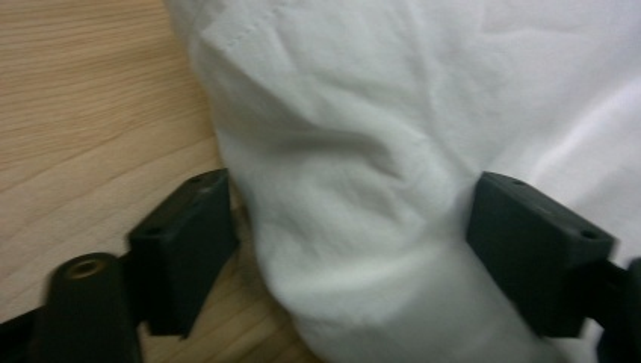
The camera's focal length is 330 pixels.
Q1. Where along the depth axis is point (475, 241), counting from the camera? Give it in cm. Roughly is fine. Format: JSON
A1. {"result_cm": 10}

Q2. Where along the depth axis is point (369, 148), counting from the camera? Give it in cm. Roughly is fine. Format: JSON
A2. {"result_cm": 9}

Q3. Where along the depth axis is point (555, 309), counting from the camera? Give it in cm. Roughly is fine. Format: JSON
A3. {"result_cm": 7}

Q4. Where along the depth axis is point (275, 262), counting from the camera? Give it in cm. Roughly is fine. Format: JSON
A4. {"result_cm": 9}

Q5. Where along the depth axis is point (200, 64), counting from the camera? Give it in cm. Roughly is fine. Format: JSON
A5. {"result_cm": 9}

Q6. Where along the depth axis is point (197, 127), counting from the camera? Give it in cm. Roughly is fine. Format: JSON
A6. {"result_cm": 12}

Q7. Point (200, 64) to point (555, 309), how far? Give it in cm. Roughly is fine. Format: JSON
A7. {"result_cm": 10}

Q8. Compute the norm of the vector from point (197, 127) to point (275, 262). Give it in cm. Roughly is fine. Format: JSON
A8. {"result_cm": 6}

